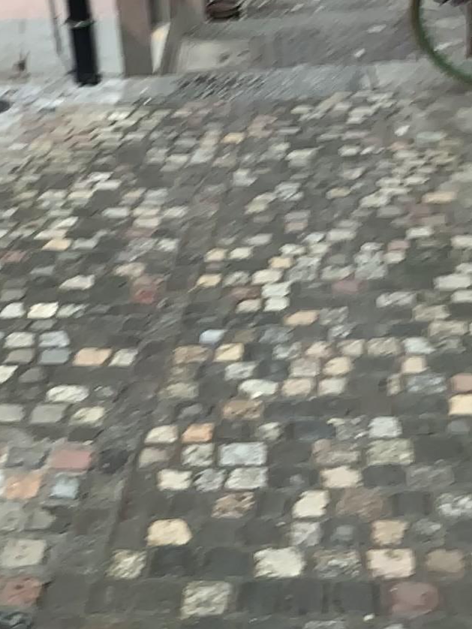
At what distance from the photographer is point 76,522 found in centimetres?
273

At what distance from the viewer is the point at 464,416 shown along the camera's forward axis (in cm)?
299

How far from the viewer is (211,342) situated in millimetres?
3450

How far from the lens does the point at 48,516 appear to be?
9.03 feet

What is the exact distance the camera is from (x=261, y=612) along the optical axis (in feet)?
7.92

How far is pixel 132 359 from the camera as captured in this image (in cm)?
339

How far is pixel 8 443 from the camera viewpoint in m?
3.03

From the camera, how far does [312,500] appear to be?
2743 mm

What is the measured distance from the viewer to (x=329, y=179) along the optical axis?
4.59m
